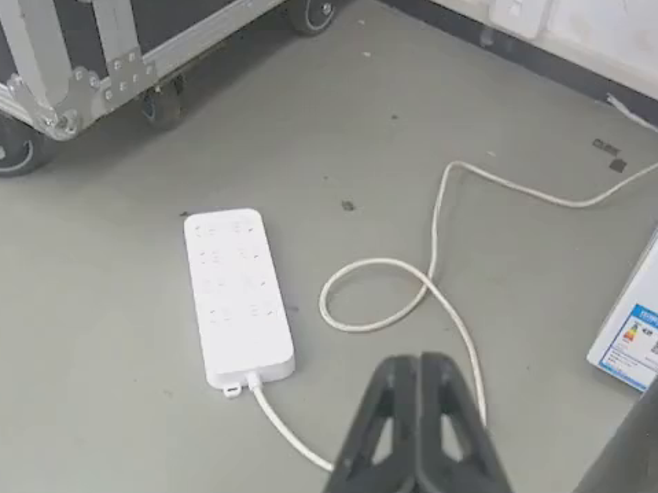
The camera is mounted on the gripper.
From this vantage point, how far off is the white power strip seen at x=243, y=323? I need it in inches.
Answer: 29.3 in
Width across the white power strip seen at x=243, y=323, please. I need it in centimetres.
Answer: 9.2 cm
